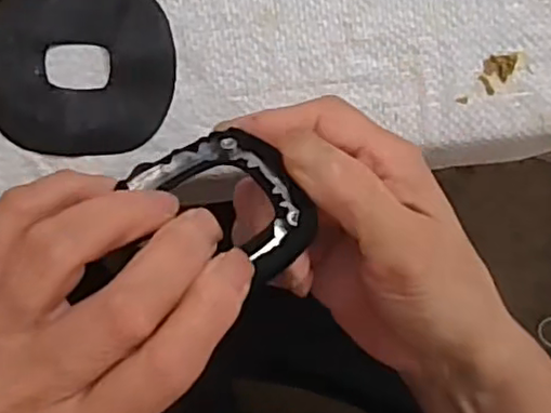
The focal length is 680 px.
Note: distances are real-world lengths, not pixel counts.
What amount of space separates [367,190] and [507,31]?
14.8 cm

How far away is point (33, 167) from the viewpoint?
0.296m

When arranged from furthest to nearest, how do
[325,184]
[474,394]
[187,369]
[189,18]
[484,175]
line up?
[484,175] > [189,18] > [474,394] > [325,184] > [187,369]

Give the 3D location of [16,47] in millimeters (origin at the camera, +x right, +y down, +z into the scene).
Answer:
(-112, -69, 288)

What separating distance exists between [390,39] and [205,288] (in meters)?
0.169

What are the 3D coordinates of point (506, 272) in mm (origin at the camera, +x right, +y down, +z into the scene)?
(370, 106, 1112)

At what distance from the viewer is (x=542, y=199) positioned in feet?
3.607

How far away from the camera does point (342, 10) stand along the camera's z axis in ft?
1.015

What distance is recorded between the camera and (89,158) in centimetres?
30.2

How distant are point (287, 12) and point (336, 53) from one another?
29 mm

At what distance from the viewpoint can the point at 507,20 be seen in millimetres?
320

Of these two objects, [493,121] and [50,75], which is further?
[493,121]

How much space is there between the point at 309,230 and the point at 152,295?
6.1 centimetres

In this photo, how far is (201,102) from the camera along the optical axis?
304 mm

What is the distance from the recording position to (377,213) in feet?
0.728

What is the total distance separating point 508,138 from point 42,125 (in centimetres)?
21.7

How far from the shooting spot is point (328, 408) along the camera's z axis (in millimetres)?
392

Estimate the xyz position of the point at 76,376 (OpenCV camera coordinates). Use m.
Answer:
(-0.055, 0.047, 0.188)

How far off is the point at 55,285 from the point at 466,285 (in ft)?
0.457

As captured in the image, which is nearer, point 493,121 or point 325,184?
point 325,184

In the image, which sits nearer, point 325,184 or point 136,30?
point 325,184

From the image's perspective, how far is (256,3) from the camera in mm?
303

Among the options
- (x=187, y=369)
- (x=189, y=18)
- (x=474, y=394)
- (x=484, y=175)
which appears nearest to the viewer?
(x=187, y=369)
